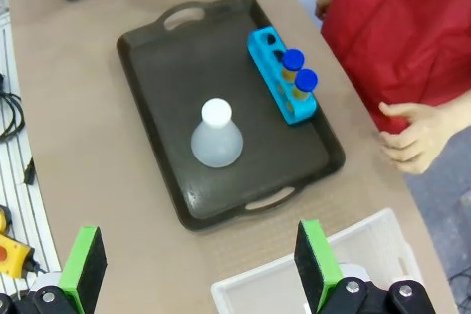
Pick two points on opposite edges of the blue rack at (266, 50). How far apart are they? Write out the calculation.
Real size ~ 17.5 cm
Edges: (257, 30), (305, 119)
Apparent size = sqrt((305 - 257)**2 + (119 - 30)**2) = 101 px
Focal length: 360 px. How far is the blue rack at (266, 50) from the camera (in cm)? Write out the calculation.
Distance = focal length * real size / apparent size = 360 * 17.5 / 101 = 62.4 cm
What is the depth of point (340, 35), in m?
0.68
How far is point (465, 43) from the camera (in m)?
0.44
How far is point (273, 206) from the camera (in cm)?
52.3
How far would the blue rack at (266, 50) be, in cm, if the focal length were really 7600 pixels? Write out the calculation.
Distance = focal length * real size / apparent size = 7600 * 17.5 / 101 = 1316.8 cm
